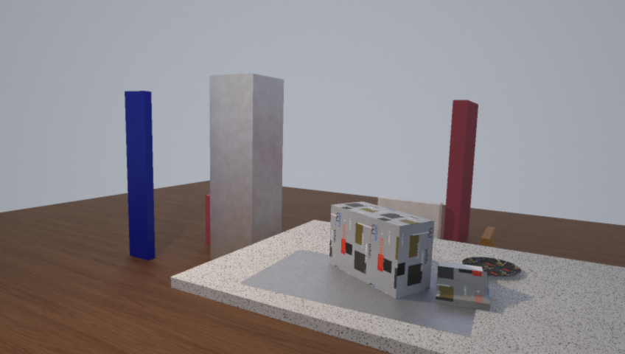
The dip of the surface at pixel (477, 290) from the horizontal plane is 15°.
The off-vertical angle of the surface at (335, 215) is 0°.
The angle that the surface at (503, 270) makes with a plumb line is 89°.
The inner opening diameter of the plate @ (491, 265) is 0.141 meters.
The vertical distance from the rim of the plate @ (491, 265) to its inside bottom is 0.009 meters.
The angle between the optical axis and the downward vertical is 83°.
